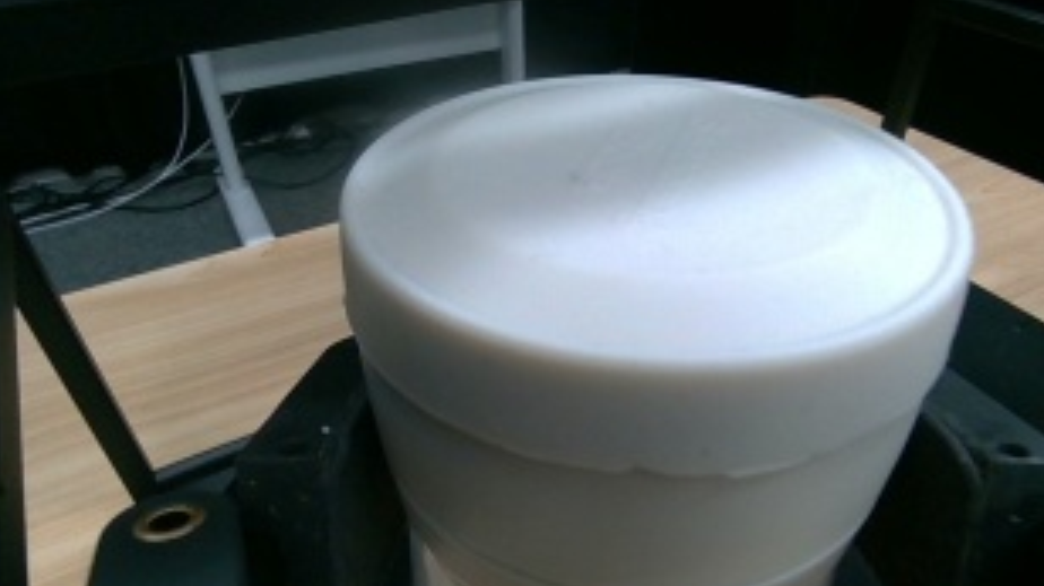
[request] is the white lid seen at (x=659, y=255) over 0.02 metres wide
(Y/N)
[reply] Y
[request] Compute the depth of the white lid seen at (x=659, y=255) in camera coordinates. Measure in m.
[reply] Approx. 0.049 metres
